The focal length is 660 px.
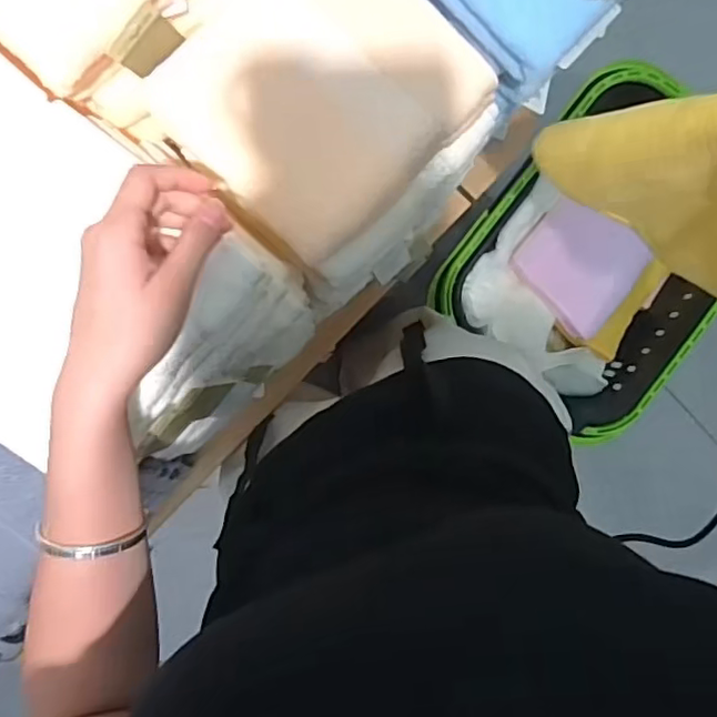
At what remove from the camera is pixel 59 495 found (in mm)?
360

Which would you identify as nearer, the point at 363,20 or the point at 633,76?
the point at 363,20

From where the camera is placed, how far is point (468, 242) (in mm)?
966

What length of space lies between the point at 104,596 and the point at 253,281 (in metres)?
0.201

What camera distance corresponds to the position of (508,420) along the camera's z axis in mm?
490

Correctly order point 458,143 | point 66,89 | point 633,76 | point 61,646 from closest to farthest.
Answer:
point 61,646
point 66,89
point 458,143
point 633,76

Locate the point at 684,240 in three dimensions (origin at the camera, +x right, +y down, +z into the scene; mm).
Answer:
(244, -89, 475)

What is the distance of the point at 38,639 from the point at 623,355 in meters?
0.948

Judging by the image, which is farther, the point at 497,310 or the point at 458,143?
the point at 497,310

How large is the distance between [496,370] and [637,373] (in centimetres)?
60.2

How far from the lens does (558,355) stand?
105.1 centimetres

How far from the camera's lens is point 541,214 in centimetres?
99.1

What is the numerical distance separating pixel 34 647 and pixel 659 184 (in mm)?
474

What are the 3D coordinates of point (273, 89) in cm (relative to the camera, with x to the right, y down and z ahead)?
(-5.4, -17.6, 43.1)

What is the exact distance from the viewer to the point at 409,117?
0.428 meters

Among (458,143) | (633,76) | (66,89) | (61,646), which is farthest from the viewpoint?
(633,76)

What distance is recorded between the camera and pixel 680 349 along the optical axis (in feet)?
3.216

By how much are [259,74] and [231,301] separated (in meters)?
0.149

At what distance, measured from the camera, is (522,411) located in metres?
0.506

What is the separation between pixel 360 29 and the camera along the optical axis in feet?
1.392

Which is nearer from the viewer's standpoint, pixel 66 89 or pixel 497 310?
pixel 66 89

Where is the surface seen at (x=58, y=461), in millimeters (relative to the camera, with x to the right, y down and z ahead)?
(-154, 53, 356)

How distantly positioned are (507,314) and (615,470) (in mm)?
774
